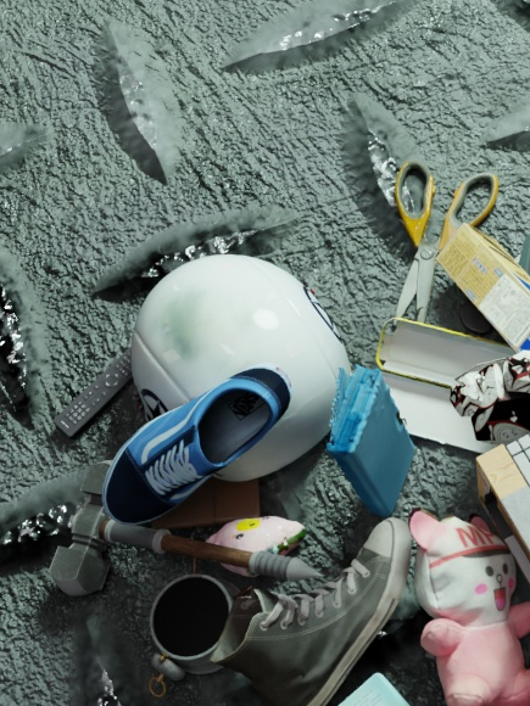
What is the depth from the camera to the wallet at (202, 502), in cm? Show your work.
Edges: (154, 522), (260, 512)
True size across the line of sight ≈ 11.8 cm
Size in the image = √((260 − 154)² + (522 − 512)²) = 106 px
Focal length ≈ 1120 px
Distance = focal length × true size ÷ size in the image = 1120 × 11.8 ÷ 106 = 124.7 cm
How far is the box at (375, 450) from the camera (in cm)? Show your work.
Edges: (339, 376), (396, 504)
True size across the line of sight ≈ 14.1 cm
Size in the image = √((396 − 339)² + (504 − 376)²) = 140 px
Distance = focal length × true size ÷ size in the image = 1120 × 14.1 ÷ 140 = 112.8 cm
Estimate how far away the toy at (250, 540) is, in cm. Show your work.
Edges: (222, 566), (299, 522)
True size across the line of sight ≈ 9.5 cm
Size in the image = √((299 − 222)² + (566 − 522)²) = 89 px
Distance = focal length × true size ÷ size in the image = 1120 × 9.5 ÷ 89 = 119.6 cm
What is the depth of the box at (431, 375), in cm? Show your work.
Edges: (385, 323), (510, 354)
True size across the line of sight ≈ 14.3 cm
Size in the image = √((510 − 385)² + (354 − 323)²) = 129 px
Distance = focal length × true size ÷ size in the image = 1120 × 14.3 ÷ 129 = 124.2 cm
